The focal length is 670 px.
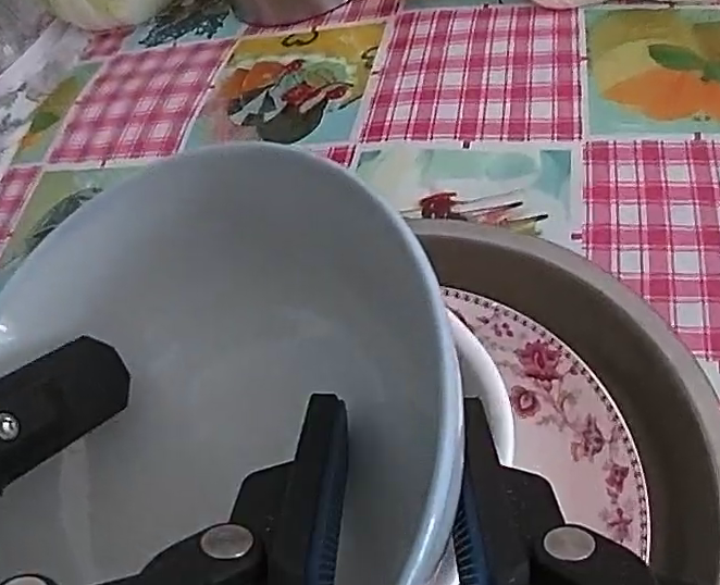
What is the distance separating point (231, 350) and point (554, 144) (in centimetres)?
24.8

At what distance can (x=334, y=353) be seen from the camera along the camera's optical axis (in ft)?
0.403

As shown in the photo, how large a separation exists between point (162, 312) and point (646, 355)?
144 mm

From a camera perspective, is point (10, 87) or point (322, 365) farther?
point (10, 87)

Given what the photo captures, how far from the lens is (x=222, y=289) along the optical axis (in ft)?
0.446

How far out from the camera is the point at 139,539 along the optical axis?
131mm

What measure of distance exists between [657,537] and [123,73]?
0.480 m

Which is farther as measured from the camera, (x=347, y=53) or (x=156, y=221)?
(x=347, y=53)

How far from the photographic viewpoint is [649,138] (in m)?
0.312

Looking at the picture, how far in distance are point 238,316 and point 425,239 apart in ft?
0.418

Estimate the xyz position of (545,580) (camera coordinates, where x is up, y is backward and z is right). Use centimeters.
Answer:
(-3.5, -7.3, 2.2)

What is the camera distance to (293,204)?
12.0 cm

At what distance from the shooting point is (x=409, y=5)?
16.86 inches

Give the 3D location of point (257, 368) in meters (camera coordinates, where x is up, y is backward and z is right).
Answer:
(-0.015, -0.133, -0.021)

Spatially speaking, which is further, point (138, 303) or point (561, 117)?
point (561, 117)

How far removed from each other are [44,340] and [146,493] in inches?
1.60

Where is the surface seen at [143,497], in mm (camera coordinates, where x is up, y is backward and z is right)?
(-45, -135, -47)

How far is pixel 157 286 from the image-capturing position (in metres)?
0.140

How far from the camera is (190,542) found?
78 millimetres

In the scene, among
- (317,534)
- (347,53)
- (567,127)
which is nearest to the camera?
(317,534)

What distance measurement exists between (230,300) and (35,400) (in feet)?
0.147

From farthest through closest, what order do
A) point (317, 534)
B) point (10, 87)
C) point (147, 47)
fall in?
point (10, 87), point (147, 47), point (317, 534)

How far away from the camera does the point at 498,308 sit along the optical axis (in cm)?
22.3
